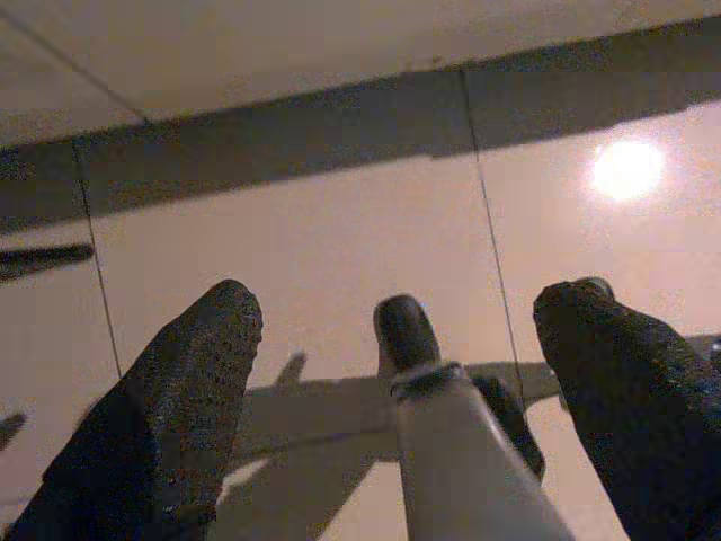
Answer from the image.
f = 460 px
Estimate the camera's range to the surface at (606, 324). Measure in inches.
3.1

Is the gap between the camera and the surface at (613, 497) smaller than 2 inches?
No.

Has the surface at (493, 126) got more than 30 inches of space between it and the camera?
No.

